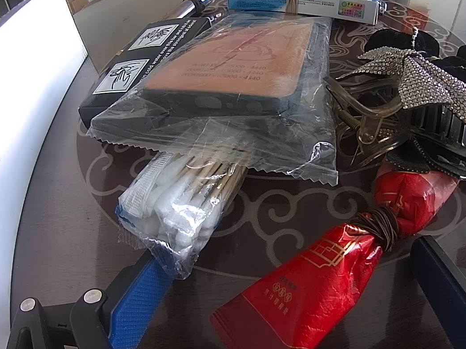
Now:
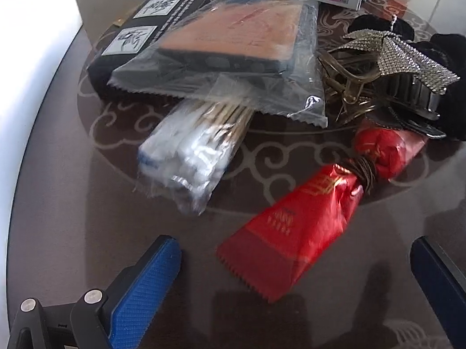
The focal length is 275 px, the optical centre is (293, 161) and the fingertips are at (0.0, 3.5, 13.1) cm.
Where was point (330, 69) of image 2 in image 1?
[342, 102]
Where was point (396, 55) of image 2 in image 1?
[421, 80]
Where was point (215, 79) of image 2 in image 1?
[203, 125]
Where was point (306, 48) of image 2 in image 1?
[314, 77]
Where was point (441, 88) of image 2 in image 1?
out of view
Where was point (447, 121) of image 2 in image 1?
out of view
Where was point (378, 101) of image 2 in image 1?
[401, 135]
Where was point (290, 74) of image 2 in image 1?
[292, 114]
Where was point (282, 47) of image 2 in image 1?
[284, 79]
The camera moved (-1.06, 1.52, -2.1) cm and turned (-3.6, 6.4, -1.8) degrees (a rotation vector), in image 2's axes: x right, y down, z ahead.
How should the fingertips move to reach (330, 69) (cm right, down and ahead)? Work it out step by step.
In image 1: (342, 102)
Lens distortion: small
Without the rotation = (342, 102) rotated by (3.6, -6.4, 1.8) degrees = (313, 86)
Shift in x = 313 - 330 = -17 px
Pixels from centre = 313 - 293 = 20 px
Depth = (focal length * move right - pixels from centre * move ahead) / shift = (275 * (-1.06) - 20 * (-2.1)) / (-17) = (-291.5 - (-42)) / (-17) = -249.5 / (-17) = 14.7 cm
Right of the camera ≈ 2.0 cm
Down from the camera ≈ -5.1 cm
From the fingertips = (right, down, depth) - fingertips = (2.0, -5.1, 14.7) - (0.0, 3.5, 13.1) = (2.0, -8.6, 1.6) cm
Would closing now pinch that exact spot? no
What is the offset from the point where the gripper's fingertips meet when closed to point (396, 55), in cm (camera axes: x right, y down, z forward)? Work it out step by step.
In image 1: (421, 80)
Lens distortion: too large to triangulate
Depth by eye ≈ 11.9 cm
Right of the camera ≈ 5.0 cm
Down from the camera ≈ -5.1 cm
From the fingertips = (right, down, depth) - fingertips = (5.0, -5.1, 11.9) - (0.0, 3.5, 13.1) = (5.0, -8.6, -1.2) cm
Would closing now pinch that exact spot? no
